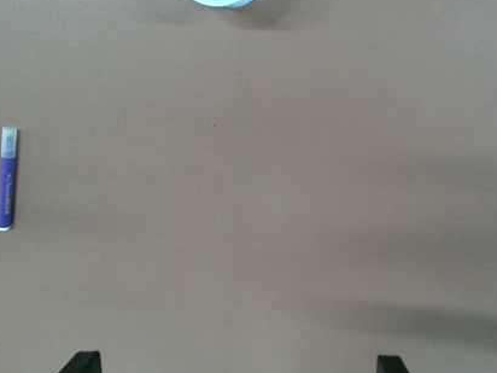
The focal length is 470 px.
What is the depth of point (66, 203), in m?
0.572
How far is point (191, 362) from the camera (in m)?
0.636
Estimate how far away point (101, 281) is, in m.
0.603
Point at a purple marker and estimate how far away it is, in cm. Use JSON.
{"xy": [7, 188], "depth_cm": 56.1}
